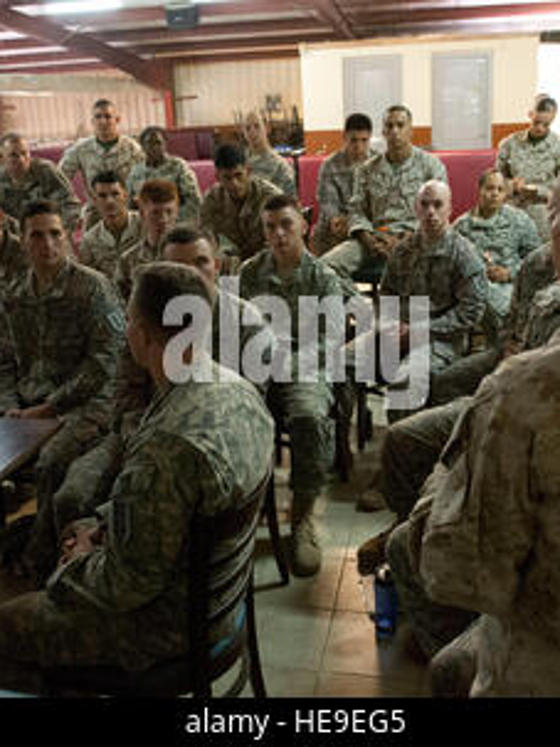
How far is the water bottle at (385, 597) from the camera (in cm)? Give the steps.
Edges: (385, 565), (385, 639)
Actual size ≈ 24.2 cm
Size in the image = 639 − 565 = 74 px
Focal length ≈ 740 px
Depth = focal length × actual size ÷ size in the image = 740 × 24.2 ÷ 74 = 242.0 cm
